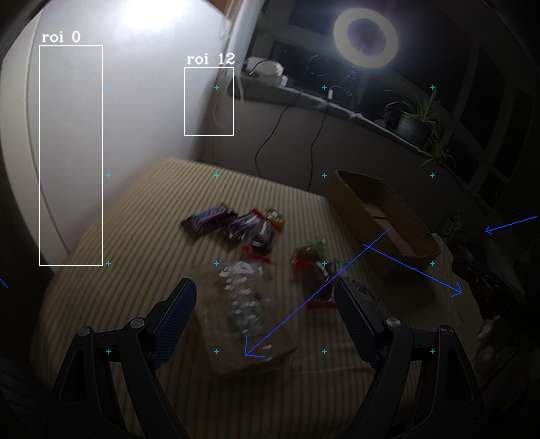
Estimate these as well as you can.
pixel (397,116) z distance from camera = 108 cm
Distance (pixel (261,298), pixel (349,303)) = 11 cm
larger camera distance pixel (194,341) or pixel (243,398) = Pixel (194,341)
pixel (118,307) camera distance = 16 cm
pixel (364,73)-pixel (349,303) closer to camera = Pixel (349,303)
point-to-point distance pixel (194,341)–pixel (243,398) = 7 cm
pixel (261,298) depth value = 18 cm
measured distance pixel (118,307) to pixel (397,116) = 162 cm
